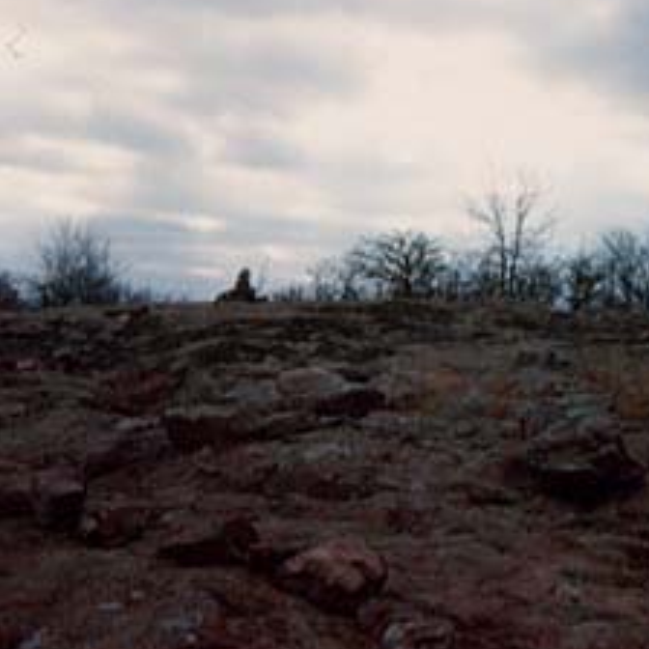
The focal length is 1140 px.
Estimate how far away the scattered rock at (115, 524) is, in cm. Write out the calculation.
Edges: (77, 527), (152, 523)
Real span ≈ 37.5 cm
Apparent span = √((152 - 77)² + (527 - 523)²) = 75 px
Distance = focal length × real span / apparent span = 1140 × 37.5 / 75 = 570.0 cm
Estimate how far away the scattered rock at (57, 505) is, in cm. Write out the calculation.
Edges: (60, 469), (60, 532)
Real span ≈ 32.4 cm
Apparent span = 532 - 469 = 63 px
Distance = focal length × real span / apparent span = 1140 × 32.4 / 63 = 586.3 cm
